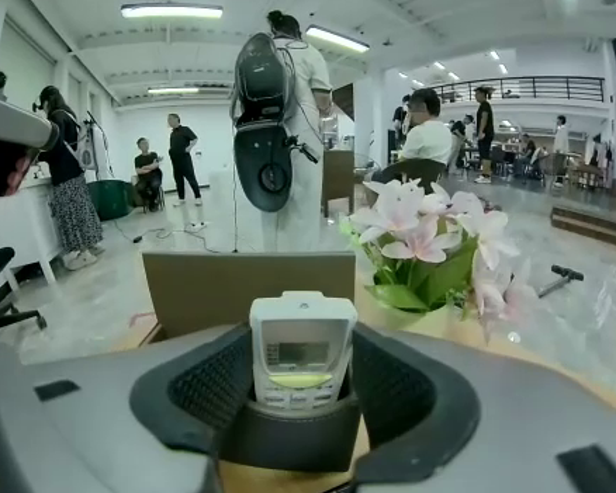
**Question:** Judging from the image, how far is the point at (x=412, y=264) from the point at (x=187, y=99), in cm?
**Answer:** 647

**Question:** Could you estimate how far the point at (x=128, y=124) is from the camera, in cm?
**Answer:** 380

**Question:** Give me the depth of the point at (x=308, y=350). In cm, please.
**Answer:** 10

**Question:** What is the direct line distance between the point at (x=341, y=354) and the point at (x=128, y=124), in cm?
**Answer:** 660

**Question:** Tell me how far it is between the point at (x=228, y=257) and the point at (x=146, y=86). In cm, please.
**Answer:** 628

